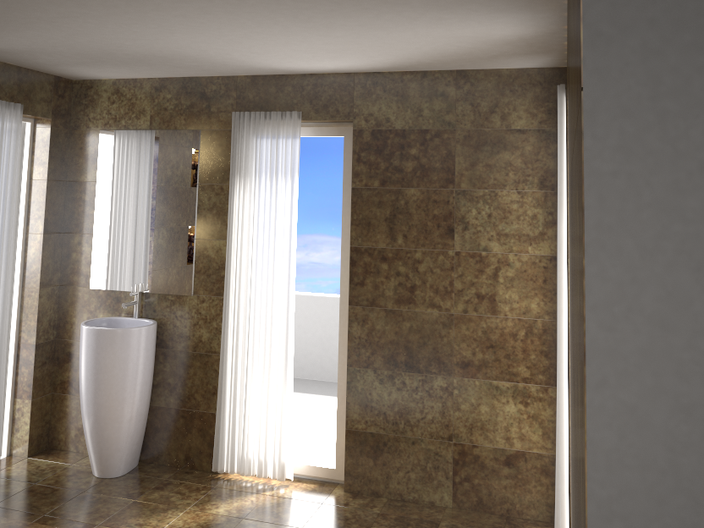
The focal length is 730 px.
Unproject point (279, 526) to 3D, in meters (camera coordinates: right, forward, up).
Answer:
(-0.38, 4.16, -1.34)

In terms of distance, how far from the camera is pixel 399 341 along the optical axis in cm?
448

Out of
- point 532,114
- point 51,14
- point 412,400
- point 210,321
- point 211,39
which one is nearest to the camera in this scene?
point 51,14

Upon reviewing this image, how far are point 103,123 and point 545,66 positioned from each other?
2965 mm

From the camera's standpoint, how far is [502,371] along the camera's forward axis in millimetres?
4324

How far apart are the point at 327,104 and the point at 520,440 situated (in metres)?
2.23

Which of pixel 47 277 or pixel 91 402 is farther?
pixel 47 277

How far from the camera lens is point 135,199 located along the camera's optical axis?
490 centimetres

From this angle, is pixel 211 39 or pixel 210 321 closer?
pixel 211 39

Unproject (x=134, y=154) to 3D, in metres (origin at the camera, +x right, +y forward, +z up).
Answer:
(-1.48, 4.89, 0.73)

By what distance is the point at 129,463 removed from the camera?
4801 mm

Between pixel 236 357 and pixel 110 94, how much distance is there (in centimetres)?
198

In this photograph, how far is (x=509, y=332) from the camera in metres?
4.29

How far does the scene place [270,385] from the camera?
4689 millimetres

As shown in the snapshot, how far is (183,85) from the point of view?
4757mm

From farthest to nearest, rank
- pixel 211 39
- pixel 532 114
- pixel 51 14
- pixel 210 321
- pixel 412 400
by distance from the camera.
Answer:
pixel 210 321, pixel 412 400, pixel 532 114, pixel 211 39, pixel 51 14

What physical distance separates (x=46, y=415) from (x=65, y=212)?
4.41ft

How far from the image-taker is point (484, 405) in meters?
4.37

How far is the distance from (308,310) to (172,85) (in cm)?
316

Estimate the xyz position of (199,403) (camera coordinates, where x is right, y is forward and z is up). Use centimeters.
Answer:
(-97, 487, -86)

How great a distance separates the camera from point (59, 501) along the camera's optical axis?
172 inches

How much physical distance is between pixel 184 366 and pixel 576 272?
4.34 meters

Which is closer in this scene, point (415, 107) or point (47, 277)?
point (415, 107)
